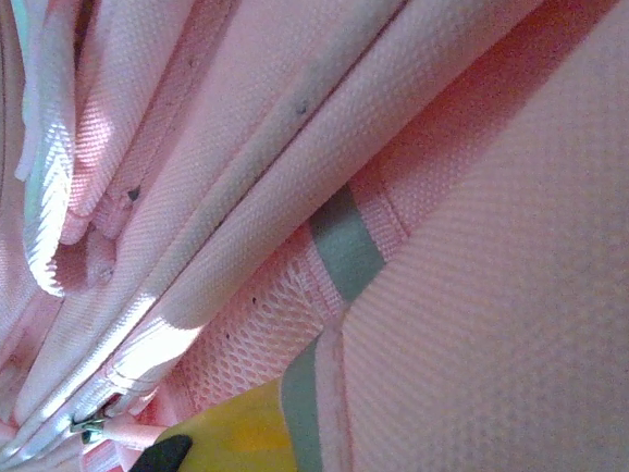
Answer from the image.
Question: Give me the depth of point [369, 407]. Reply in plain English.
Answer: From the viewpoint of this photo, point [369, 407] is 6.4 centimetres away.

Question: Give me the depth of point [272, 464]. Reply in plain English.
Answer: From the viewpoint of this photo, point [272, 464] is 5.8 centimetres away.

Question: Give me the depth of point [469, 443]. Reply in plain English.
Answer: From the viewpoint of this photo, point [469, 443] is 5.5 centimetres away.

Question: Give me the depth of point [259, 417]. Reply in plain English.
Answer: From the viewpoint of this photo, point [259, 417] is 7.1 centimetres away.

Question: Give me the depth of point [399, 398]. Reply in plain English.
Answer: From the viewpoint of this photo, point [399, 398] is 6.2 centimetres away.

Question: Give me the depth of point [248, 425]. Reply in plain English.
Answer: From the viewpoint of this photo, point [248, 425] is 7.0 centimetres away.

